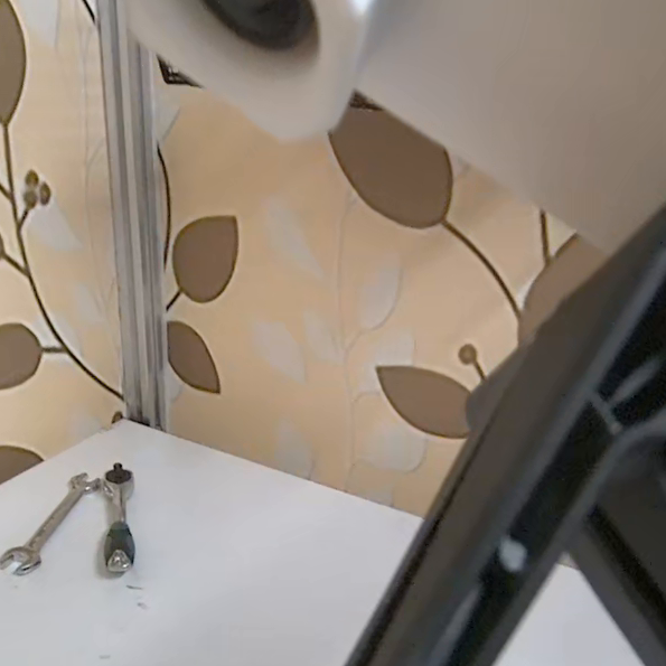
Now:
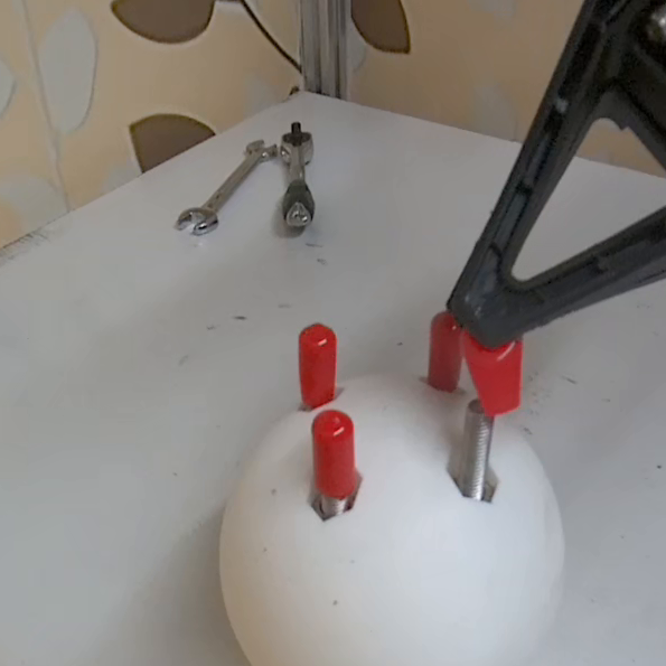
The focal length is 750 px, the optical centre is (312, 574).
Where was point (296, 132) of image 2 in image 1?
[117, 471]
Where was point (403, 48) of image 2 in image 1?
[214, 389]
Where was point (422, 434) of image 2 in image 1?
out of view
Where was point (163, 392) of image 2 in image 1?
out of view
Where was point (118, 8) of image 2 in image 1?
out of view
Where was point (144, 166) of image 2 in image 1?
out of view
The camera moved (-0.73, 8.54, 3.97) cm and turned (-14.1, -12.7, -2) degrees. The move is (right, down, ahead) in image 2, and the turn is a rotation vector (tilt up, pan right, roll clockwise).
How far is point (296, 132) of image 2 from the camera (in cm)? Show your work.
Same point in image 1: (117, 471)
Lens distortion: small, but non-square pixels can throw off triangulation
Depth by eye ≈ 62.1 cm
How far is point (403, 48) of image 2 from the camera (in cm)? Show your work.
Same point in image 1: (214, 389)
Lens distortion: small, but non-square pixels can throw off triangulation
Depth by eye ≈ 72.0 cm
